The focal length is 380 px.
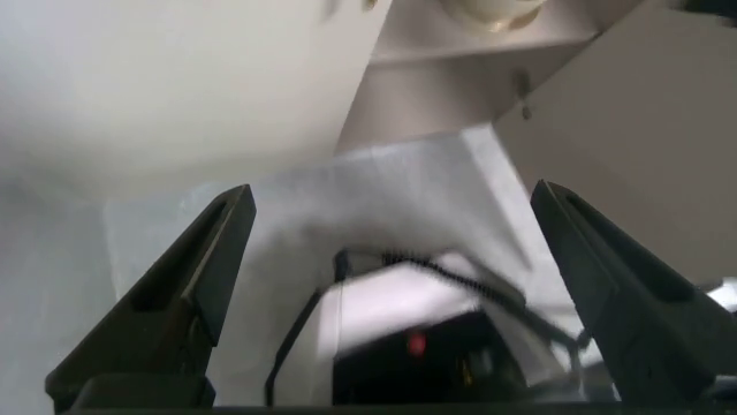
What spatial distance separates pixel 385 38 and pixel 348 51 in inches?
4.58

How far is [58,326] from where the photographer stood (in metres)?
0.494

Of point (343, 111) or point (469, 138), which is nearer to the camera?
point (343, 111)

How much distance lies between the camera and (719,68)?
428 mm

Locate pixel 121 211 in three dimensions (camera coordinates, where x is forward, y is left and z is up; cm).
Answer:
(70.2, 46.7, 0.3)

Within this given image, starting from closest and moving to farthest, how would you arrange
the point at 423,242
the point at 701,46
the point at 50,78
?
the point at 50,78
the point at 701,46
the point at 423,242

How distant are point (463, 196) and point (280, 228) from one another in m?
0.439

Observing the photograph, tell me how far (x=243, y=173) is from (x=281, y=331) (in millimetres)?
329

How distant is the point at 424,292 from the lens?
1.914 ft

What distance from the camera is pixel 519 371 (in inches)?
23.23

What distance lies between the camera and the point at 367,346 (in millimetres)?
552

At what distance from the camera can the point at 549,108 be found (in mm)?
663

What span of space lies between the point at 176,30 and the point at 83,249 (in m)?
0.488

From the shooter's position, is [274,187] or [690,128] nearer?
[690,128]

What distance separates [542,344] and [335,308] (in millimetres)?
358

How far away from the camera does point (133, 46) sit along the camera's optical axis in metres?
0.273

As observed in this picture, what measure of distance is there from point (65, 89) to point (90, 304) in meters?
0.430

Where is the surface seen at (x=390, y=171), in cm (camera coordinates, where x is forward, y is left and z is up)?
(86.9, -5.3, 9.7)

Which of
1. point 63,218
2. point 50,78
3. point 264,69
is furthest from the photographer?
point 63,218

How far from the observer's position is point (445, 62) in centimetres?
81.9

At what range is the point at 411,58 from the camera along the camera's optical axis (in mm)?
471

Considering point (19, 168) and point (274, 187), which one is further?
point (274, 187)

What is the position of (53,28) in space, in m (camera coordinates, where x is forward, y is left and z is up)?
(0.239, 0.204, 0.120)
